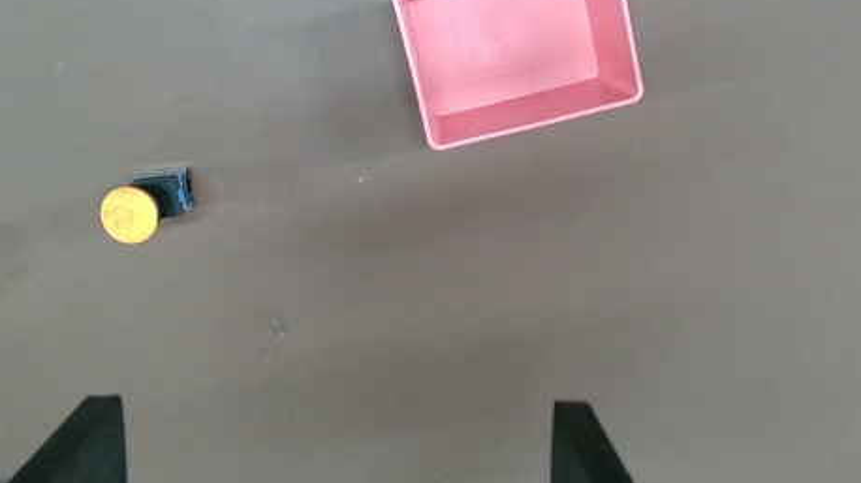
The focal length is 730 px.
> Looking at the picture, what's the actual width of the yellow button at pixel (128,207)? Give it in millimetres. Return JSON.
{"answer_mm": 40}
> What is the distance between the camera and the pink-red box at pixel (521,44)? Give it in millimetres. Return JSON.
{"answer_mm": 530}
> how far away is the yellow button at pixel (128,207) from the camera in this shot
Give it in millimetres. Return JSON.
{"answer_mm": 480}
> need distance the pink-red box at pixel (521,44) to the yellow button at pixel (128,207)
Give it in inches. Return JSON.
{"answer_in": 12}
